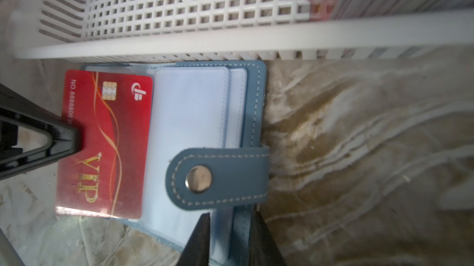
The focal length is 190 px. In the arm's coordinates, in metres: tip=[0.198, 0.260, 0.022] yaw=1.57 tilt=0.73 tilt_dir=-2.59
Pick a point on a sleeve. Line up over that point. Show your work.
Sleeve: pixel (191, 123)
Where the gripper would land: (228, 223)
Gap right in the image ~ -0.021 m
Gap up in the image ~ 0.047 m
Image right, in the arm's axes = (cos(yaw), sin(yaw)) = (cos(1.57), sin(1.57)) = (0.001, 1.000)
Image up, in the arm's axes = (-sin(yaw), cos(yaw)) = (-1.000, 0.001)
Move = gap right * image right + gap up * image up = -0.021 * (0.001, 1.000) + 0.047 * (-1.000, 0.001) = (-0.047, -0.021) m
Goal = tip + move = (0.198, 0.260) + (-0.047, -0.021) = (0.151, 0.239) m
Length of the move = sqrt((-0.047)**2 + (-0.021)**2) = 0.051 m
Lined up to begin with (within 0.02 m)? 0.051 >= 0.02, so no
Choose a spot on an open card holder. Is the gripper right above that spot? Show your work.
Open card holder: pixel (252, 111)
Where the gripper would land: (228, 223)
Gap right in the image ~ 0.014 m
Gap up in the image ~ 0.051 m
Image right, in the arm's axes = (cos(yaw), sin(yaw)) = (cos(1.57), sin(1.57)) = (0.001, 1.000)
Image up, in the arm's axes = (-sin(yaw), cos(yaw)) = (-1.000, 0.001)
Move = gap right * image right + gap up * image up = 0.014 * (0.001, 1.000) + 0.051 * (-1.000, 0.001) = (-0.051, 0.014) m
Goal = tip + move = (0.198, 0.260) + (-0.051, 0.014) = (0.147, 0.274) m
Length of the move = sqrt((-0.051)**2 + 0.014**2) = 0.053 m
Lined up (within 0.02 m)? 0.053 >= 0.02, so no
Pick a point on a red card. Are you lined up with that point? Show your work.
Red card: pixel (104, 144)
Where the gripper would land: (228, 223)
Gap right in the image ~ -0.082 m
Gap up in the image ~ 0.037 m
Image right, in the arm's axes = (cos(yaw), sin(yaw)) = (cos(1.57), sin(1.57)) = (0.001, 1.000)
Image up, in the arm's axes = (-sin(yaw), cos(yaw)) = (-1.000, 0.001)
Move = gap right * image right + gap up * image up = -0.082 * (0.001, 1.000) + 0.037 * (-1.000, 0.001) = (-0.037, -0.082) m
Goal = tip + move = (0.198, 0.260) + (-0.037, -0.082) = (0.161, 0.178) m
Length of the move = sqrt((-0.037)**2 + (-0.082)**2) = 0.090 m
Lined up (within 0.02 m)? 0.090 >= 0.02, so no
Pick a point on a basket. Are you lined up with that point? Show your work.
Basket: pixel (169, 5)
Where the gripper would land: (228, 223)
Gap right in the image ~ -0.044 m
Gap up in the image ~ 0.125 m
Image right, in the arm's axes = (cos(yaw), sin(yaw)) = (cos(1.57), sin(1.57)) = (0.001, 1.000)
Image up, in the arm's axes = (-sin(yaw), cos(yaw)) = (-1.000, 0.001)
Move = gap right * image right + gap up * image up = -0.044 * (0.001, 1.000) + 0.125 * (-1.000, 0.001) = (-0.125, -0.044) m
Goal = tip + move = (0.198, 0.260) + (-0.125, -0.044) = (0.073, 0.216) m
Length of the move = sqrt((-0.125)**2 + (-0.044)**2) = 0.133 m
Lined up (within 0.02 m)? 0.133 >= 0.02, so no
